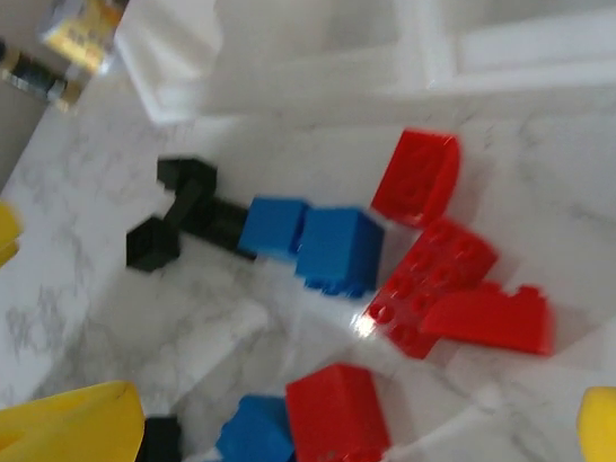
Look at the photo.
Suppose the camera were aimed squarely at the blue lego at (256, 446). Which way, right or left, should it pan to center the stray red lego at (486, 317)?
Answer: Right.
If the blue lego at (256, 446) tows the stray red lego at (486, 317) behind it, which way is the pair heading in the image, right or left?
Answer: Left.
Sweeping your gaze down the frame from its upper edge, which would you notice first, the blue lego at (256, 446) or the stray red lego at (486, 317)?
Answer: The stray red lego.
